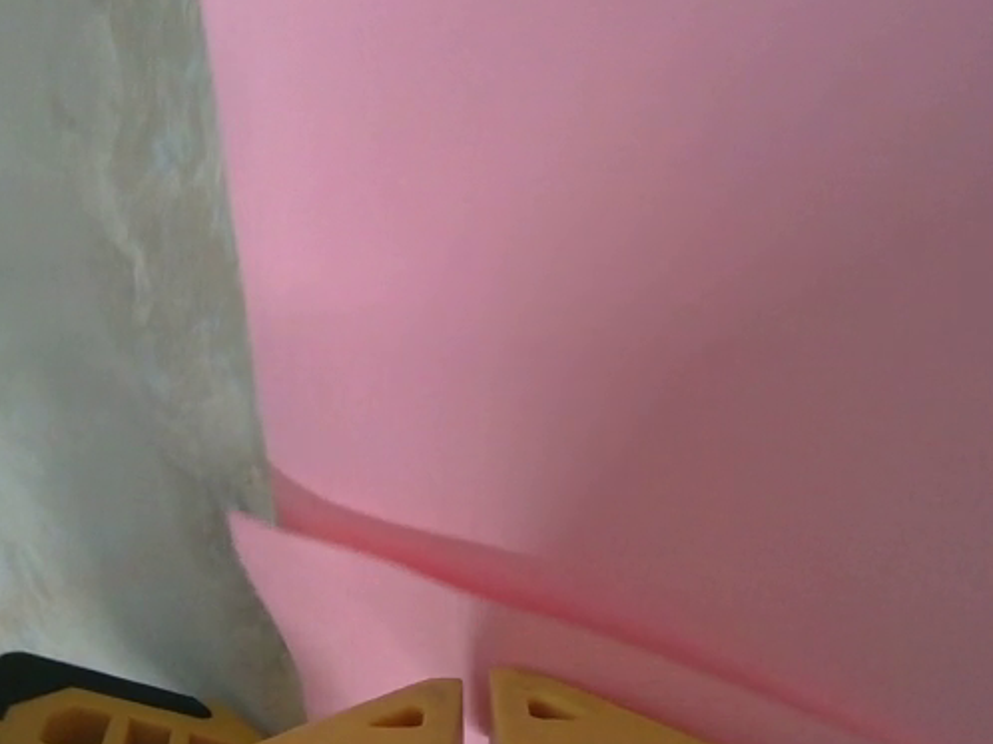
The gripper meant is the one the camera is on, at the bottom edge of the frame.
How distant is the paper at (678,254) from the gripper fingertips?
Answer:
5.7 centimeters
